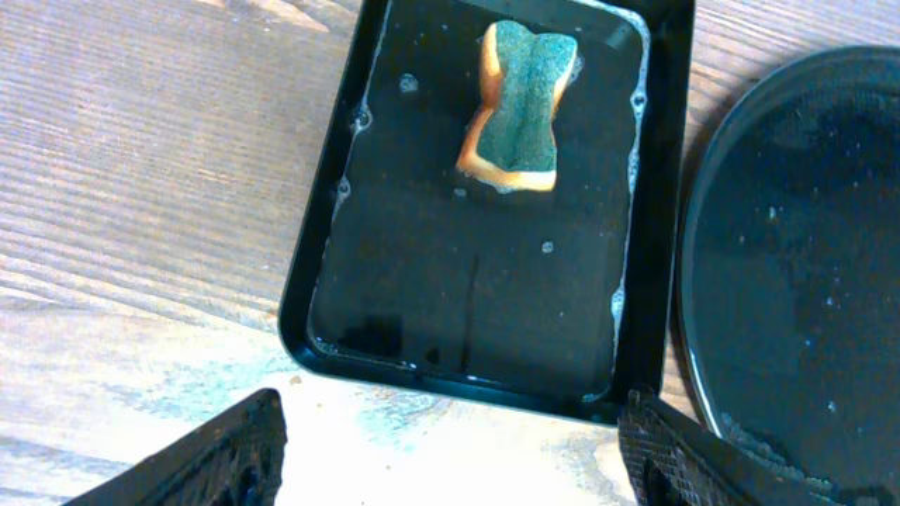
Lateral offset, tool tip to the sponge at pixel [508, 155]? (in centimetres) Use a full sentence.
The arm's lateral step to align the jaws with the sponge at pixel [508, 155] is 2.9 cm to the right.
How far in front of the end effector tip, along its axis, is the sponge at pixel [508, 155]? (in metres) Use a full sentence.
The forward distance from the fingertips along the gripper's pointing direction to the sponge at pixel [508, 155] is 0.172 m.
